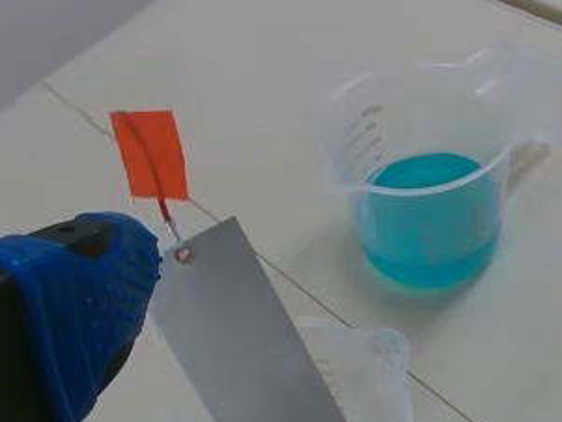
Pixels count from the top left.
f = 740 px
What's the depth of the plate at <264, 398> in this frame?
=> The plate at <264, 398> lies at roughly 289 mm from the camera.
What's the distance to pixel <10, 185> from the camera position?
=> Pixel <10, 185> lies at roughly 529 mm from the camera.
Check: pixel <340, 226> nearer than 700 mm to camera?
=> Yep
